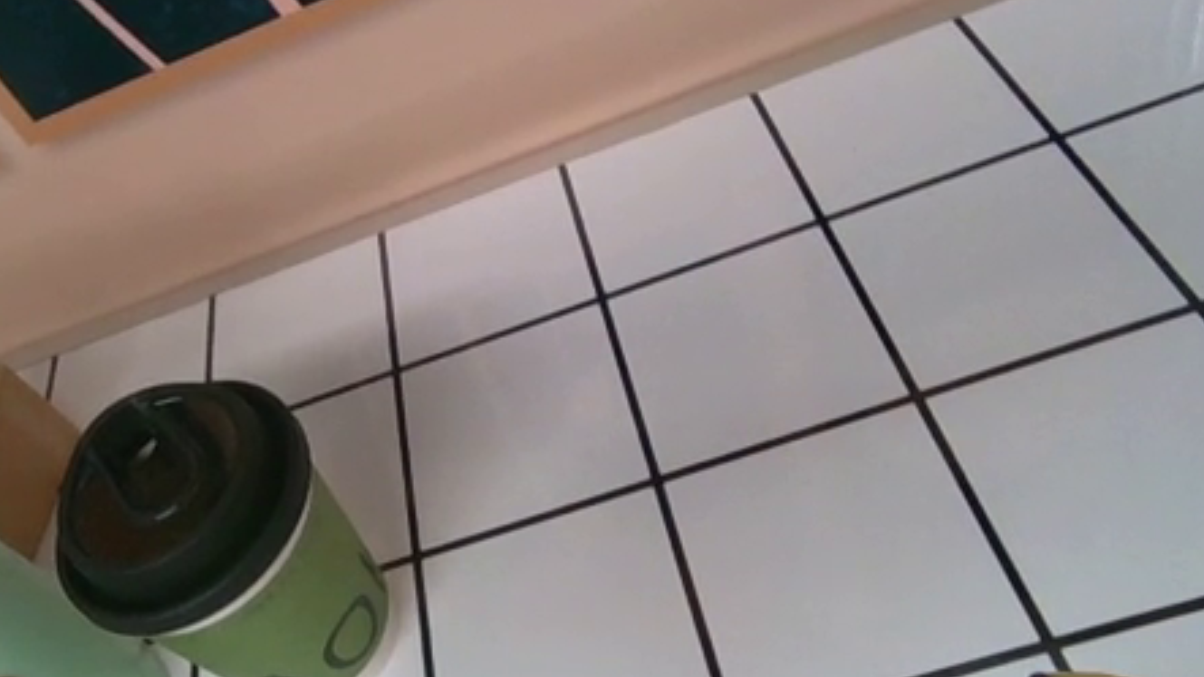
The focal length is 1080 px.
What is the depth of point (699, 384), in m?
0.43
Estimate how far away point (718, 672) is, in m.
0.36
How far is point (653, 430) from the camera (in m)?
0.43
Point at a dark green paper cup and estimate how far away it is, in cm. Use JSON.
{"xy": [207, 542], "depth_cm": 31.3}
